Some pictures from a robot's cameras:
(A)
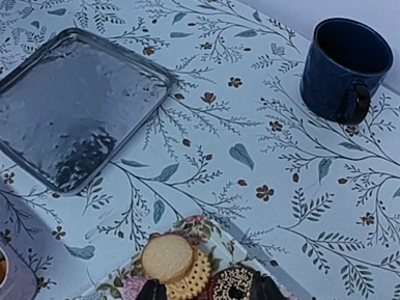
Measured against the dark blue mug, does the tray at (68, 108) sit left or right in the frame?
Left.
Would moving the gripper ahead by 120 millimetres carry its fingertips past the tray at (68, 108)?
No.
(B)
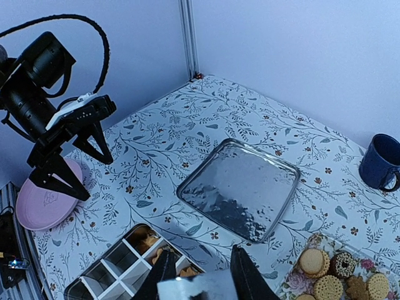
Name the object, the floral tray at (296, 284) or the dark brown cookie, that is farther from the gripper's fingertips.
The dark brown cookie.
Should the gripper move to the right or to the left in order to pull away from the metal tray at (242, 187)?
Left.
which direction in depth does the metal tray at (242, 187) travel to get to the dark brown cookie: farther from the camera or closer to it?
Closer.
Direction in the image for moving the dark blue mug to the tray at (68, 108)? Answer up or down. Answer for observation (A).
Down.
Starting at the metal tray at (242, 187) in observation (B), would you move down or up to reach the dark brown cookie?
Down.
